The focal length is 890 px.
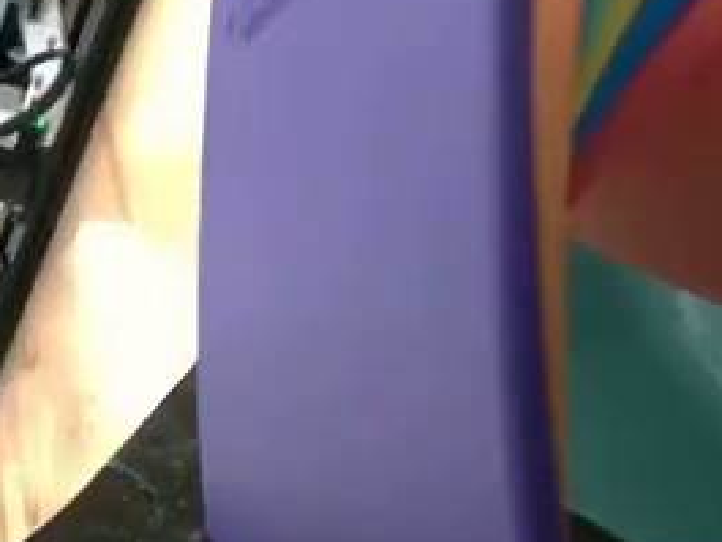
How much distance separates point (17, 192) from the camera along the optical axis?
0.549 m

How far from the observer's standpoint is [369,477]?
0.058 m

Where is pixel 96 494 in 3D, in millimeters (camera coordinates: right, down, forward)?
(-21, 18, 67)

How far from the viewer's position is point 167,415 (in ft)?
0.273

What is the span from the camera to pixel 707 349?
0.179 metres

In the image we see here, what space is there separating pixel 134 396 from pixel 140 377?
10 millimetres

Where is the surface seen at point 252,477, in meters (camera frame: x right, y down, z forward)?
(-0.008, 0.016, 0.068)

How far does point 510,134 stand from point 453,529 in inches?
0.90

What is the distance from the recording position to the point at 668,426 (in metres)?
0.181

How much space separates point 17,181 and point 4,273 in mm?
81

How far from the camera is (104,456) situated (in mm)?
428

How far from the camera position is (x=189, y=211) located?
0.386m

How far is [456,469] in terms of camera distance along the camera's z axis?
5.3 cm

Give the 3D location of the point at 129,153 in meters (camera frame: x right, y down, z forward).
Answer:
(-0.126, -0.064, 0.466)

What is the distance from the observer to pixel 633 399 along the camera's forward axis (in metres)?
0.188

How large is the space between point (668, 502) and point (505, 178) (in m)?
0.141
